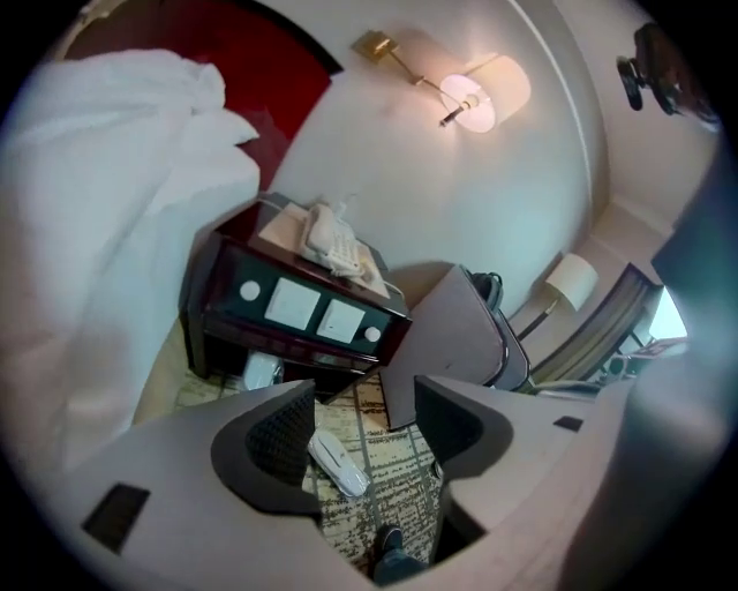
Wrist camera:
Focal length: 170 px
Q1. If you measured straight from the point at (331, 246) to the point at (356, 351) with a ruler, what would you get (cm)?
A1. I'd say 27.0 centimetres.

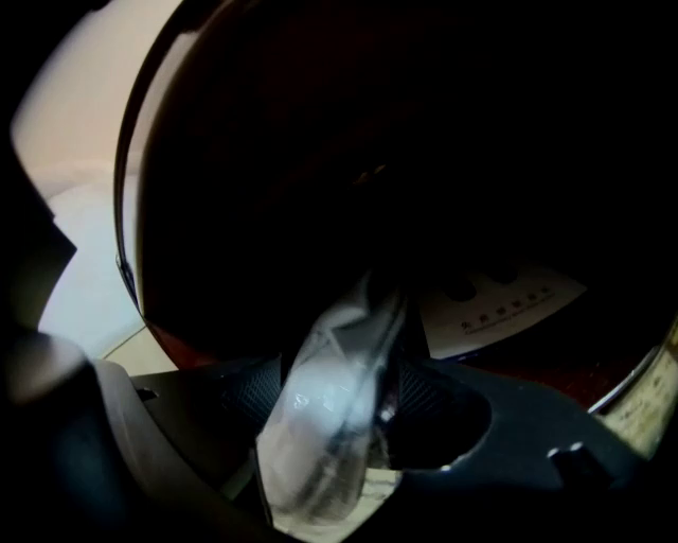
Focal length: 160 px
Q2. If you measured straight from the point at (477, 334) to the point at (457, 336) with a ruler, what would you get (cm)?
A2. I'd say 2.0 centimetres.

